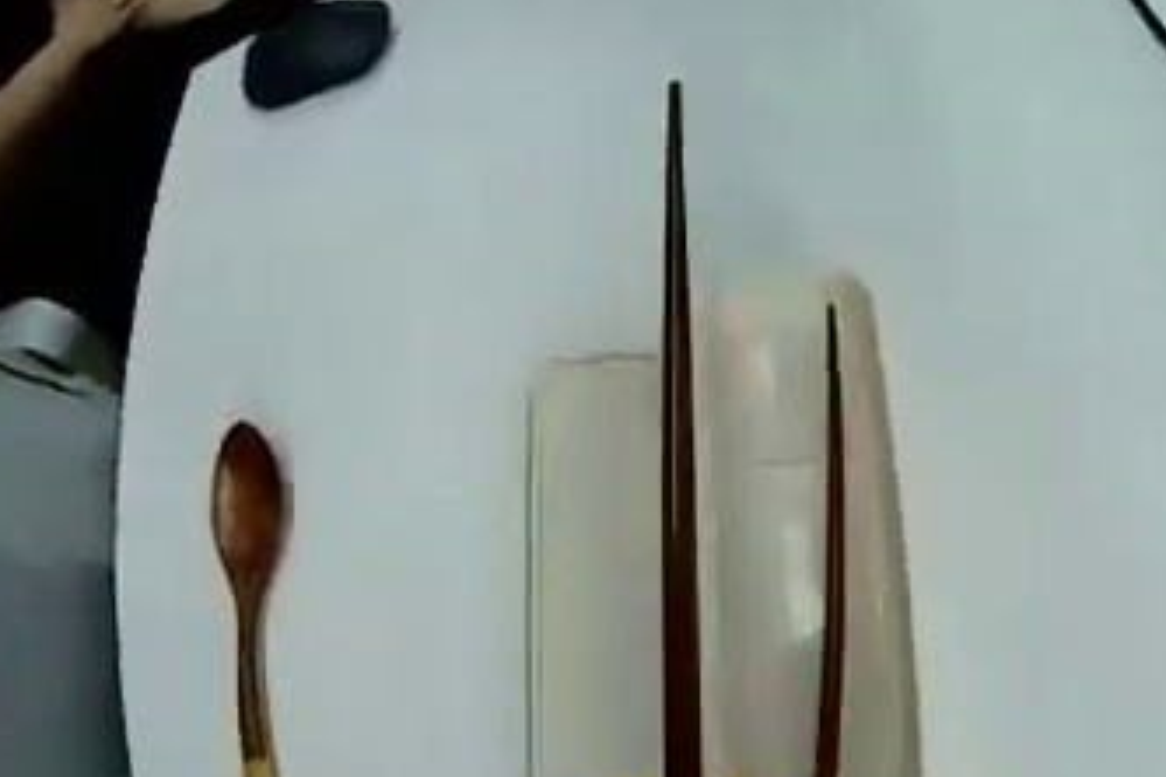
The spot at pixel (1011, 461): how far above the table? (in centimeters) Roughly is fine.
0 centimetres

